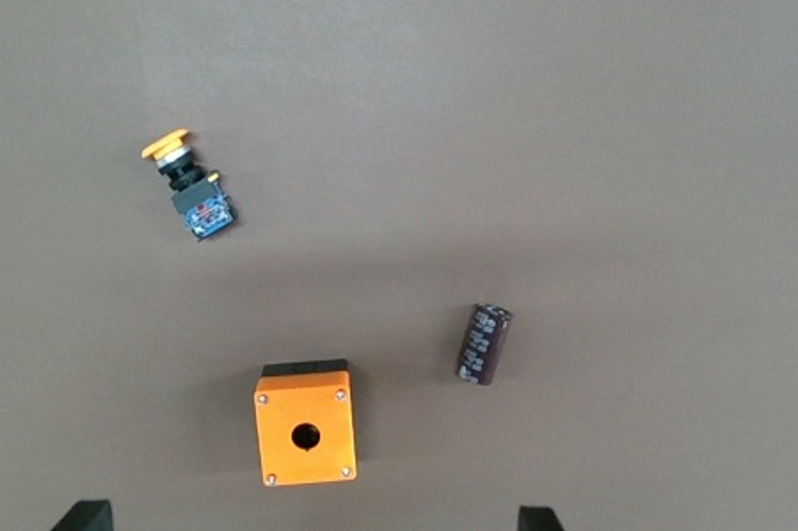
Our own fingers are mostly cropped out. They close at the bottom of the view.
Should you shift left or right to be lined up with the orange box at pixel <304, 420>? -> left
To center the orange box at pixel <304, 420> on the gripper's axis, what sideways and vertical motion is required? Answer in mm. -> left: 33, down: 93
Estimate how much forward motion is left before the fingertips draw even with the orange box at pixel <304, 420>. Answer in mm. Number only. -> 349
